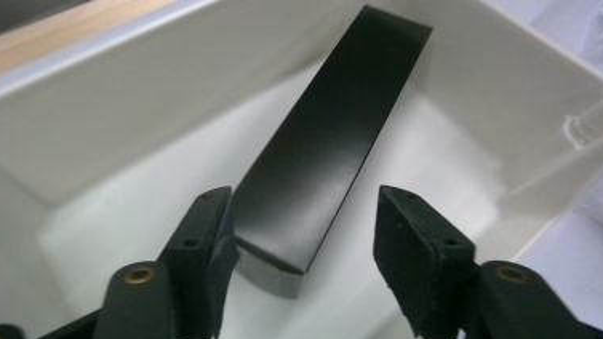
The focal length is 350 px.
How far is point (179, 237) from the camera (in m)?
0.077
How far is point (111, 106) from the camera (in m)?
0.195
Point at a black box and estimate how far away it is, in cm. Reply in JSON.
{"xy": [328, 151], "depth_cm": 17.9}
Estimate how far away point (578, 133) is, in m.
0.180
